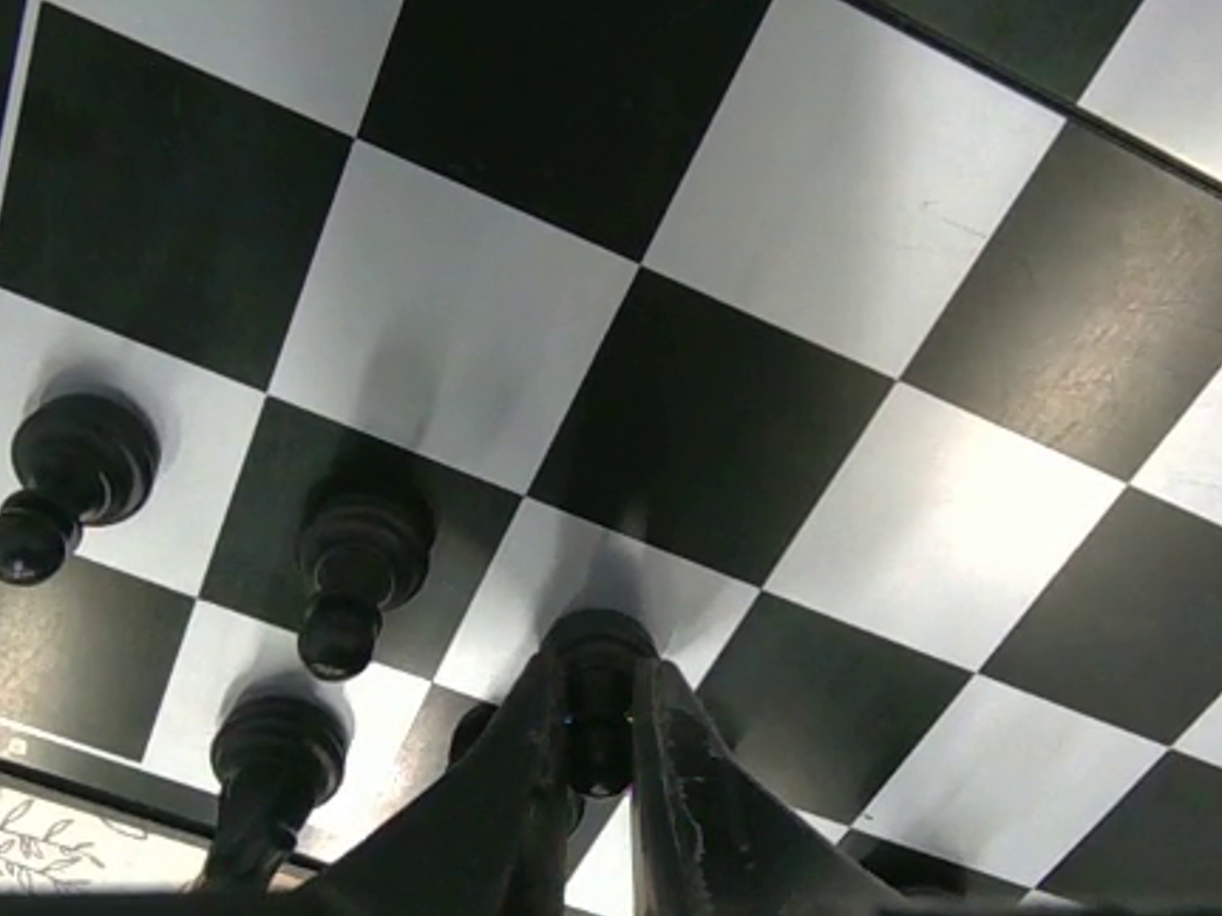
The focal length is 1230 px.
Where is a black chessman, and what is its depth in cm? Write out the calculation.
Location: (86, 443)
Endpoints: (17, 428), (93, 527)
Apparent span = sqrt((93 - 17)^2 + (527 - 428)^2) = 125 px
Physical span ≈ 1.4 cm
Depth = focal length * physical span / apparent span = 1230 * 1.4 / 125 = 13.8 cm
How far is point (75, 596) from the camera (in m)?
0.15
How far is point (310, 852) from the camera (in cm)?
17.8
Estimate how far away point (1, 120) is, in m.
0.12
